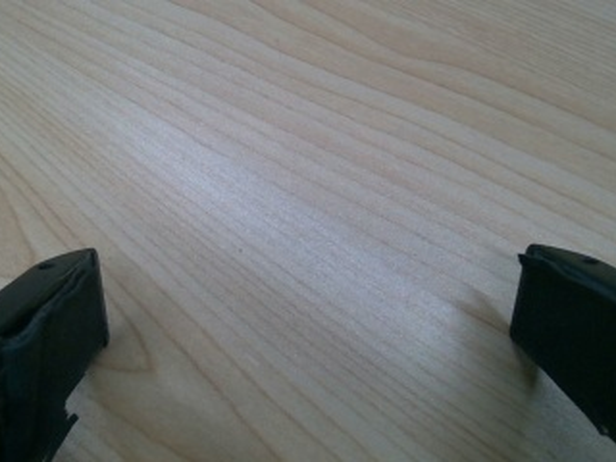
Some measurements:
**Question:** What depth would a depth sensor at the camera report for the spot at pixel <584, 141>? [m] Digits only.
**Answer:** 0.13

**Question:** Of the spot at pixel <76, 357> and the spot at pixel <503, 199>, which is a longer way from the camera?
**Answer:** spot at pixel <503, 199>

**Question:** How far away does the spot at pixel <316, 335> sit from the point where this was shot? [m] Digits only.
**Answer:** 0.10

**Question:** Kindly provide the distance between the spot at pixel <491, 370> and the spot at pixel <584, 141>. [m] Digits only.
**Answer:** 0.08

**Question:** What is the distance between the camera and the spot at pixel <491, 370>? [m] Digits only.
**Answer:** 0.10

